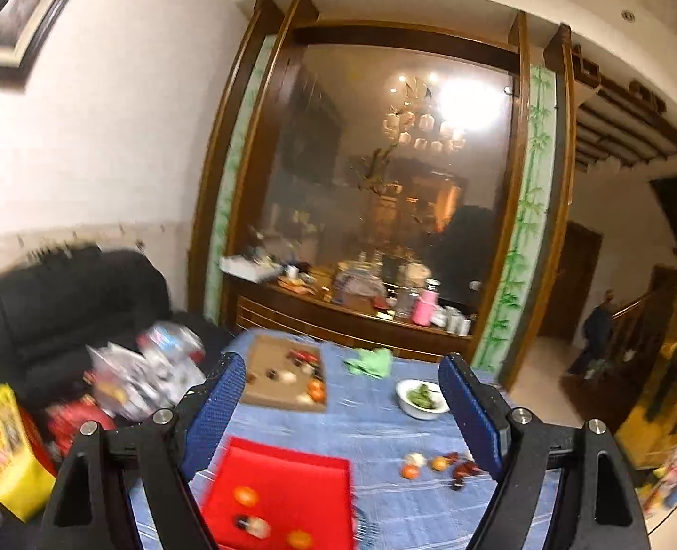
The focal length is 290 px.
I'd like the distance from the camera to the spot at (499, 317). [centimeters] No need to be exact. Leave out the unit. 119
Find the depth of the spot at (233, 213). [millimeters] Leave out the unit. 1315
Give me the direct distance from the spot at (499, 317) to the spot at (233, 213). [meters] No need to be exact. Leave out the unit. 1.36
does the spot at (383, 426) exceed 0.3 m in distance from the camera Yes
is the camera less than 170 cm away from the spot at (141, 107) Yes
